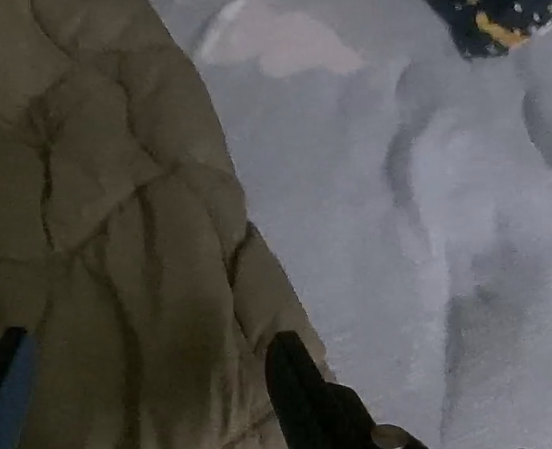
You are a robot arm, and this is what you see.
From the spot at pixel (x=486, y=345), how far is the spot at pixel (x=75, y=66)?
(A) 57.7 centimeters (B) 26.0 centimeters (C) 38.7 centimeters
(B) 26.0 centimeters
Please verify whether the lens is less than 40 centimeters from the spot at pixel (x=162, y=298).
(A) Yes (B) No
(A) Yes
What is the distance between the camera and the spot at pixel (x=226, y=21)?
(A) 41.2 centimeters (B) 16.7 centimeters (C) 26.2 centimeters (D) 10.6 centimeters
(A) 41.2 centimeters
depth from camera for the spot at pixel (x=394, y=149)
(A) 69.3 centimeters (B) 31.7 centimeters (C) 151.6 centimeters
(B) 31.7 centimeters
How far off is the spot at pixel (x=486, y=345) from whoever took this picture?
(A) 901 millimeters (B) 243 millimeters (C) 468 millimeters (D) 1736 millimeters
(B) 243 millimeters
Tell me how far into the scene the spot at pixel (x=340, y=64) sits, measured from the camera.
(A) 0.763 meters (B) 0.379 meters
(B) 0.379 meters
